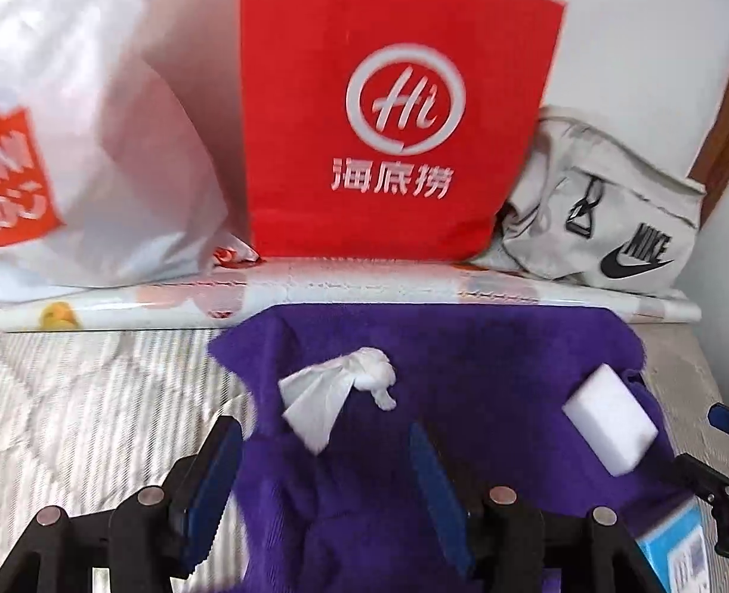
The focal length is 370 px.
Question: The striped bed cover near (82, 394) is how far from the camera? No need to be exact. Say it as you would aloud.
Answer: Twenty-one centimetres.

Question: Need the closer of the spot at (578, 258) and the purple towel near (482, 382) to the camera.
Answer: The purple towel near (482, 382).

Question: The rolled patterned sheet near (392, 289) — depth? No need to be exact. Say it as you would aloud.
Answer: Twenty-seven centimetres.

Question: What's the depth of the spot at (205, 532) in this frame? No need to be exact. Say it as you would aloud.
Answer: Seven centimetres.

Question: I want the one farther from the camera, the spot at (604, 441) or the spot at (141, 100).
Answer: The spot at (604, 441).

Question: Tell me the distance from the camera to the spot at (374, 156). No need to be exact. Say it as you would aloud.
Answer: Twenty-six centimetres.

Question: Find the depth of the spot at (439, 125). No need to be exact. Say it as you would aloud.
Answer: Twenty-five centimetres.

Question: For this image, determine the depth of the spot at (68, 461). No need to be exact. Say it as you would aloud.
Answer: Seventeen centimetres.

